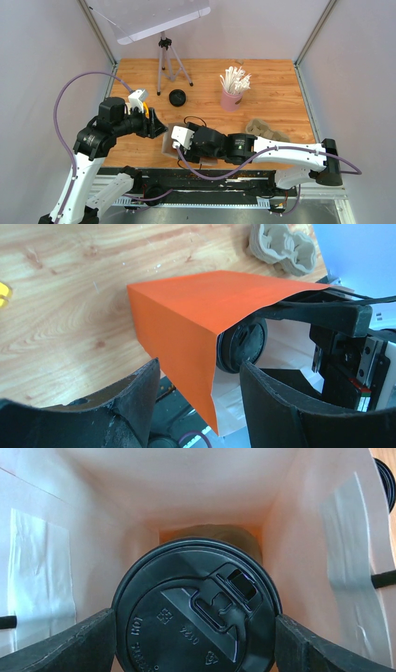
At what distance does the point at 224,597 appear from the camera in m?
0.140

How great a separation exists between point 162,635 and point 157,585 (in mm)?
24

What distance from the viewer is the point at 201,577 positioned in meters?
0.141

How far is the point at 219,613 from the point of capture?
14.1cm

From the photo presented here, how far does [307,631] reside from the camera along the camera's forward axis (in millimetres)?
108

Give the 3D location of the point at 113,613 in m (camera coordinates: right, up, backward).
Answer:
(-0.040, -0.025, -0.141)

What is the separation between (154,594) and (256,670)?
59mm

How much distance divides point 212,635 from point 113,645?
4.6 centimetres

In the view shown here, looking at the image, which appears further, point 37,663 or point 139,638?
point 139,638

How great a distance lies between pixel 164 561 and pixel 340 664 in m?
0.088

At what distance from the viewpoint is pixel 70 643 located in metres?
0.099

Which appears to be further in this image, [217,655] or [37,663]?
[217,655]

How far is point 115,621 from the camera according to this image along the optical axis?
0.471 ft

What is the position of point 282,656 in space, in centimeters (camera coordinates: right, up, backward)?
(3.5, -4.0, -12.2)

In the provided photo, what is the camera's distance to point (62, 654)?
0.091 metres

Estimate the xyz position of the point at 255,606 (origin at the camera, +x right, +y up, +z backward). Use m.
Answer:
(0.026, -0.021, -0.137)

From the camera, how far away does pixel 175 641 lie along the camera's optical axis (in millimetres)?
142

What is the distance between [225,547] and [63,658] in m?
0.081

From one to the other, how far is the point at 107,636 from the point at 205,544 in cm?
6.0

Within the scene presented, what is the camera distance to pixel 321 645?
9.4cm
